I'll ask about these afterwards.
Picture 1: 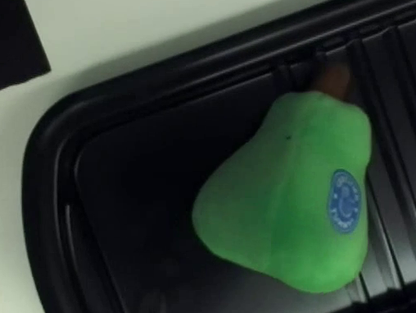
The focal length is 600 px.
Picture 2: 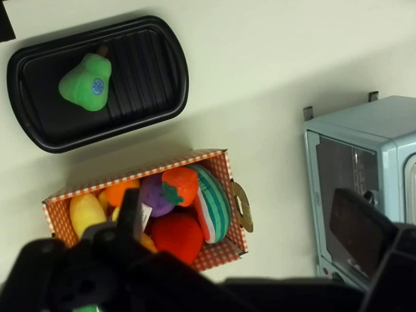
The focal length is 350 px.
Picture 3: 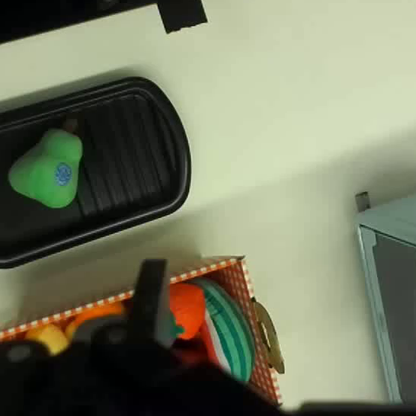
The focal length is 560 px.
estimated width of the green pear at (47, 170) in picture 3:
5.8 centimetres
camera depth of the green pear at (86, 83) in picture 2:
46.9 centimetres
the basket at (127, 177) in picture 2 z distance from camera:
48.4 centimetres
